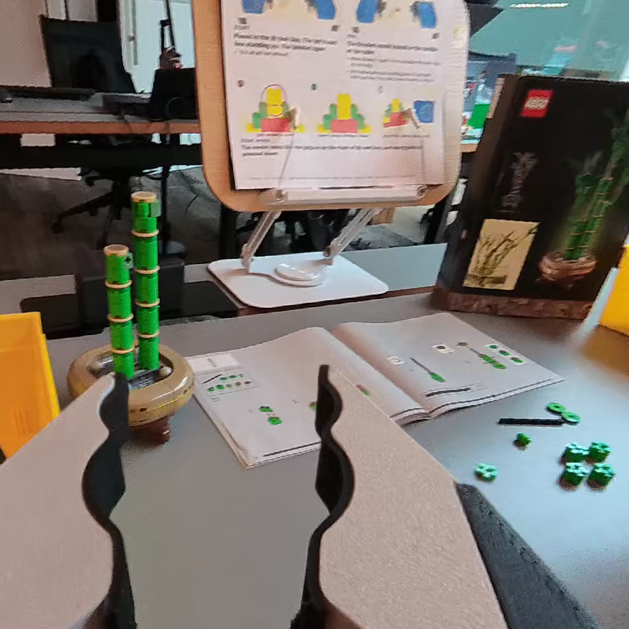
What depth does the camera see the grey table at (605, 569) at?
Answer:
36 centimeters
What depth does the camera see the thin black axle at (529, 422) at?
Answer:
52 centimeters
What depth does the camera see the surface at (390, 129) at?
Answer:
68 centimeters
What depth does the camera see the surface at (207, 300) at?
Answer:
66 centimeters
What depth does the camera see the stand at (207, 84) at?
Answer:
57 centimeters
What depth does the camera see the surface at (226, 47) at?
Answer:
57 centimeters
